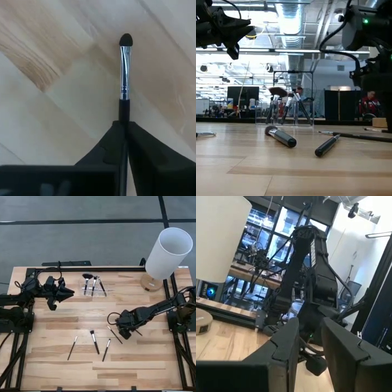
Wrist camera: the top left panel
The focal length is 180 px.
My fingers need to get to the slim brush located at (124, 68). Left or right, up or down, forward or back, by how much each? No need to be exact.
0 centimetres to the left, 3 centimetres up and 1 centimetre forward.
